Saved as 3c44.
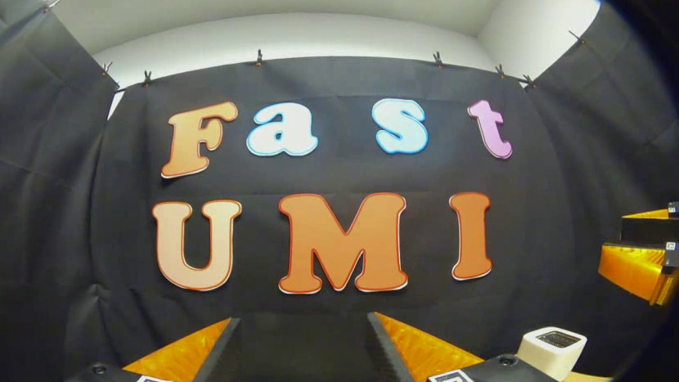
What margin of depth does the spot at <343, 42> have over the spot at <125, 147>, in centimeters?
83.6 cm
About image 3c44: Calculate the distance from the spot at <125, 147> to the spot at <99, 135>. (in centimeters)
17.2 cm
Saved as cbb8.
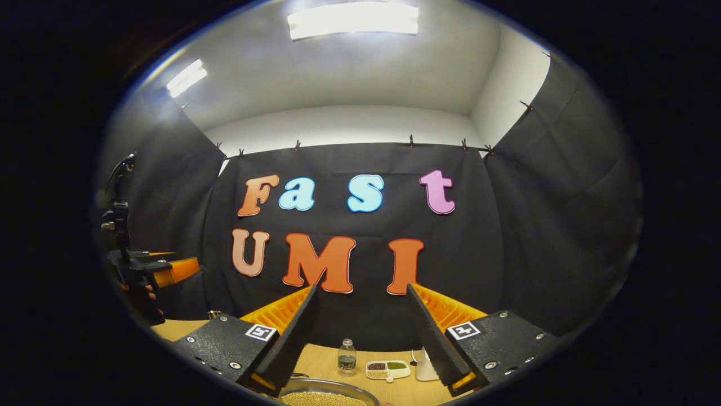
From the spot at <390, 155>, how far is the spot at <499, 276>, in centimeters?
89.5 cm
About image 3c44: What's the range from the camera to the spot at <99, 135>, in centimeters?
66.4 cm
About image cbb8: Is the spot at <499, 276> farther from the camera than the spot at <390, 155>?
no
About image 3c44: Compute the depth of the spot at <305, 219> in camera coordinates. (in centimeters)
67.7 cm
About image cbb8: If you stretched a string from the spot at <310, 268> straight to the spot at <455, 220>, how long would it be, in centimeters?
70.2 cm
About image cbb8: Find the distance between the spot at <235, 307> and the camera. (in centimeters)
67.2 cm
